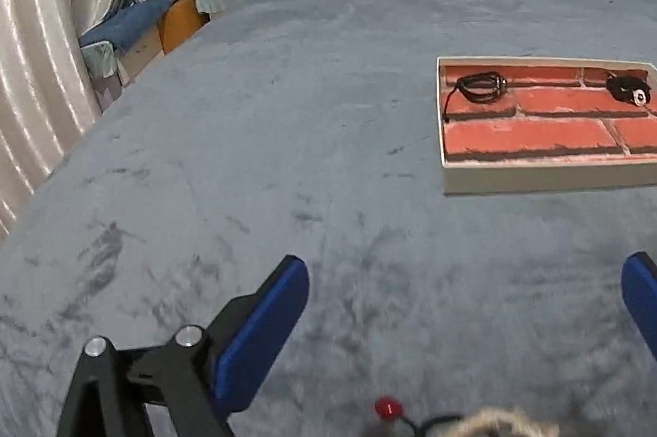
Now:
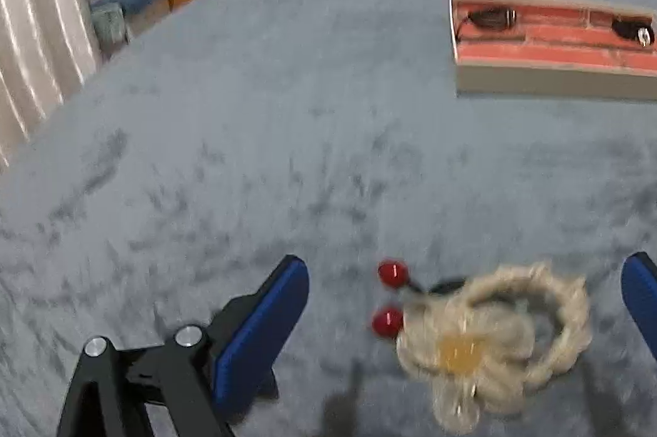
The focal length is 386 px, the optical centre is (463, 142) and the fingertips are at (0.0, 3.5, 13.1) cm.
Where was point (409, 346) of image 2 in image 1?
out of view
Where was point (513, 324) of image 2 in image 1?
out of view
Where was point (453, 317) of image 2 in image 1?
out of view
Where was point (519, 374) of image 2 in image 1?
out of view
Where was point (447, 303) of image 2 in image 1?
out of view
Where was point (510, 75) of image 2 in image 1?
[499, 175]
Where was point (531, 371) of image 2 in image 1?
out of view
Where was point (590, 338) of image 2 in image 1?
out of view
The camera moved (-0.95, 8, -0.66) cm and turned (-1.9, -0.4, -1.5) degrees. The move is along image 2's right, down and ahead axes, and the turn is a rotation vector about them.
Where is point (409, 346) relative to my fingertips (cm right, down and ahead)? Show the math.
In image 1: out of view, so can't triangulate
Depth: about 15.8 cm
Right of the camera: about -2.5 cm
Down from the camera: about 9.4 cm
Offset = (right, down, depth) - fingertips = (-2.5, 9.4, 15.8) - (0.0, 3.5, 13.1) = (-2.5, 5.9, 2.7) cm
Between the fingers? no
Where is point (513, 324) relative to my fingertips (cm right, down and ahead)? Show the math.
In image 1: out of view, so can't triangulate
Depth: about 15.5 cm
Right of the camera: about 2.2 cm
Down from the camera: about 8.0 cm
Offset = (right, down, depth) - fingertips = (2.2, 8.0, 15.5) - (0.0, 3.5, 13.1) = (2.2, 4.5, 2.4) cm
Between the fingers? no
